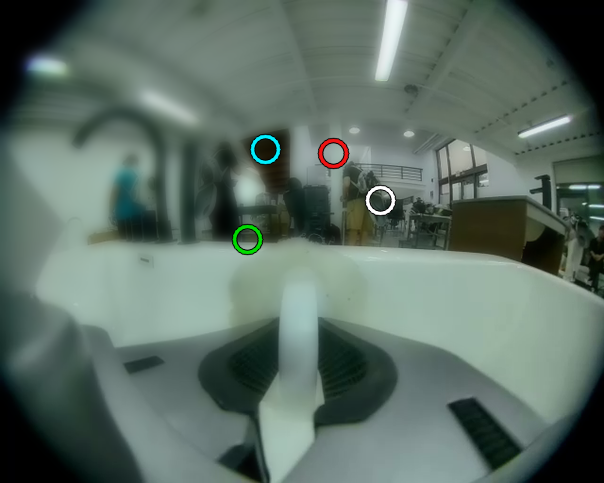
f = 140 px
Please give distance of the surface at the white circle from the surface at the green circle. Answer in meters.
2.47 m
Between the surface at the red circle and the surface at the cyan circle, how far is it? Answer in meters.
1.98 m
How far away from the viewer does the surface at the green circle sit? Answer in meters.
2.83 m
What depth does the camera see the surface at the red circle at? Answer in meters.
2.28 m
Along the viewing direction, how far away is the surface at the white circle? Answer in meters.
1.61 m
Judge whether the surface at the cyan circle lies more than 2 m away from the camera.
yes
